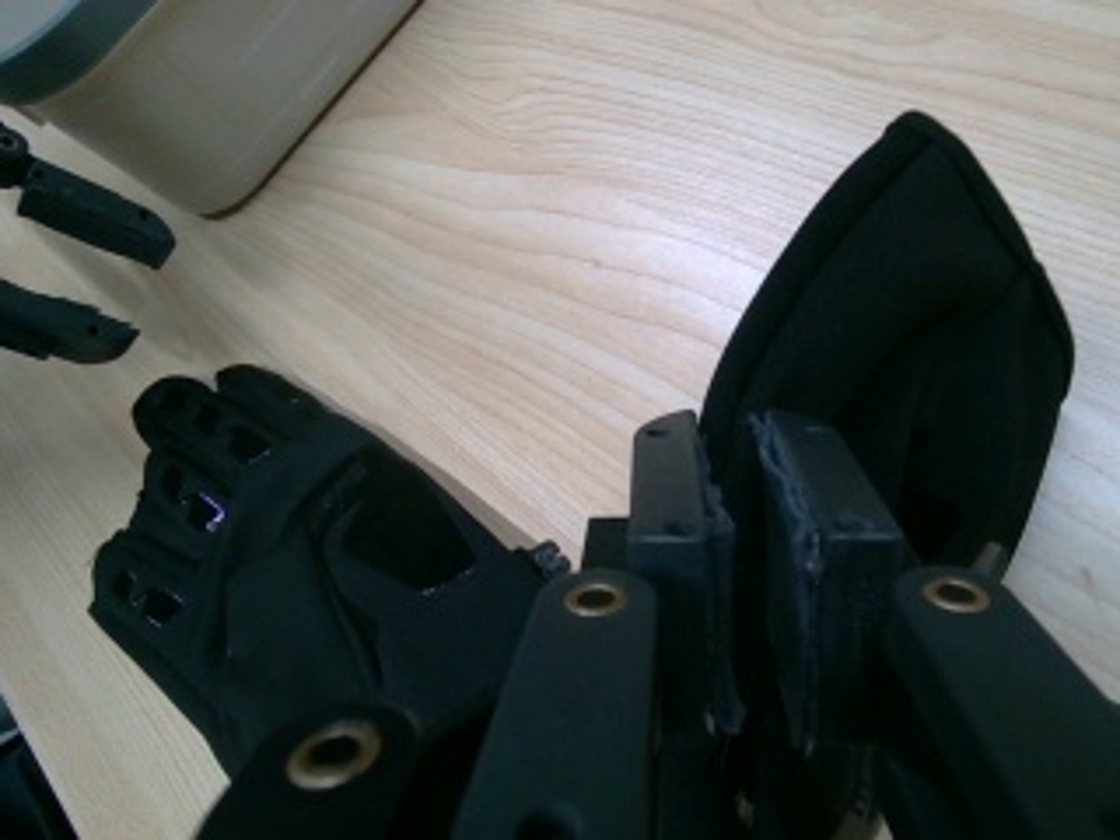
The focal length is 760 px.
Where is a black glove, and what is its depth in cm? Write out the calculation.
Position in the image: (306, 586)
Endpoints: (189, 719), (391, 450)
Apparent size = sqrt((391 - 189)**2 + (719 - 450)**2) = 336 px
Actual size ~ 9.5 cm
Distance from the camera = focal length * actual size / apparent size = 760 * 9.5 / 336 = 21.5 cm
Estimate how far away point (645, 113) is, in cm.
26.9
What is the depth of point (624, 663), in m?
0.062
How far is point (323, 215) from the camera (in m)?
0.301
